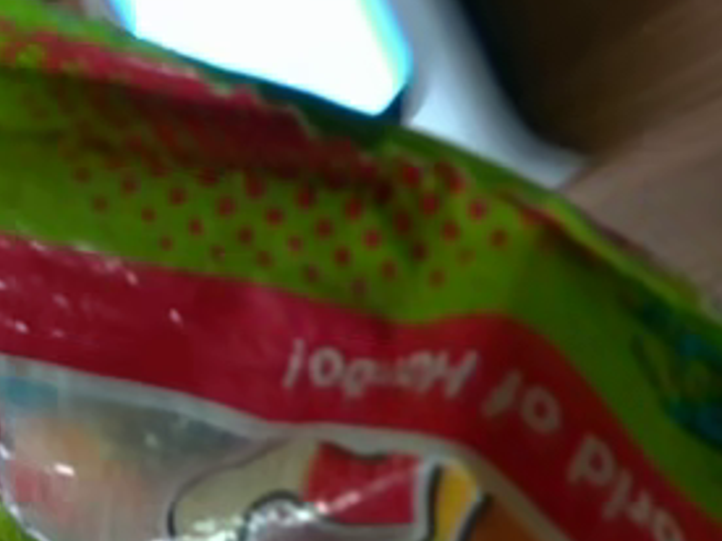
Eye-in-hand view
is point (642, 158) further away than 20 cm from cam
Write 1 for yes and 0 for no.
1
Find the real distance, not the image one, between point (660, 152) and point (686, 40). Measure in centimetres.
roughly 3.0 cm
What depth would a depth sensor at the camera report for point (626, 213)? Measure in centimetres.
roughly 24.8 cm
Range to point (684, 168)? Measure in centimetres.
roughly 23.6 cm
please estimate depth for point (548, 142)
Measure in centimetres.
roughly 25.9 cm
